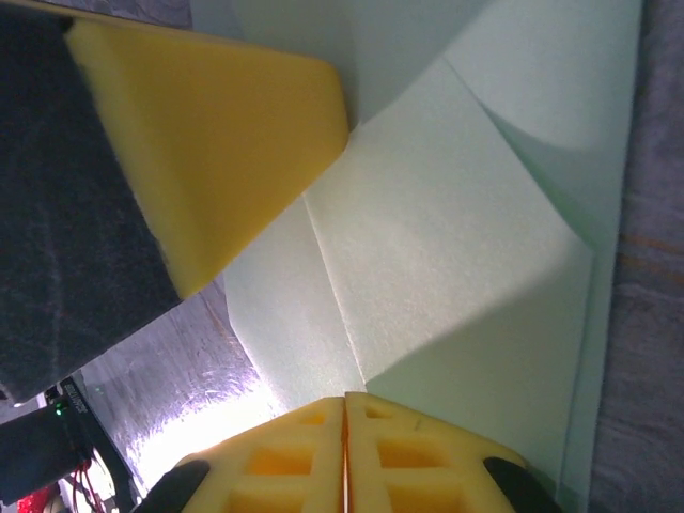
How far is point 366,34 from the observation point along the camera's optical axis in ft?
0.23

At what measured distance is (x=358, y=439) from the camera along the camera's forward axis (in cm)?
7.0

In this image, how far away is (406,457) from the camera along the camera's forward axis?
72 mm

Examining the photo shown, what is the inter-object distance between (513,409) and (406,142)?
47 mm

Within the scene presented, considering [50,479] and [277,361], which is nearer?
[277,361]

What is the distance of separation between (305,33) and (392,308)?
0.181 ft

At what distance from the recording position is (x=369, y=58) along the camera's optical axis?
7.0 cm

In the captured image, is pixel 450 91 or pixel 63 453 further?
pixel 63 453

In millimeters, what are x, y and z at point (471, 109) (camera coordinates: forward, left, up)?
(60, -19, 21)

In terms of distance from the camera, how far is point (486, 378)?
0.225 feet

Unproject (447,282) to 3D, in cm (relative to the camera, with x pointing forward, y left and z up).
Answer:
(7.0, -1.7, -0.4)

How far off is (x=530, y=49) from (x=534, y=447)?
5.8cm

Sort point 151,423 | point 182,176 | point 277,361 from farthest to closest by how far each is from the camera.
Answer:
point 151,423 > point 277,361 > point 182,176

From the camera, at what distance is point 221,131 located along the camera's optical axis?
0.179 ft

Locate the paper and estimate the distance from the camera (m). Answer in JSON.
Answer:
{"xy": [449, 214], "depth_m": 0.067}

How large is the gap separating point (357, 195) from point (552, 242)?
3.6 cm

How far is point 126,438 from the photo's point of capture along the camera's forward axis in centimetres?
27.1

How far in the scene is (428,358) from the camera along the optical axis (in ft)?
0.25
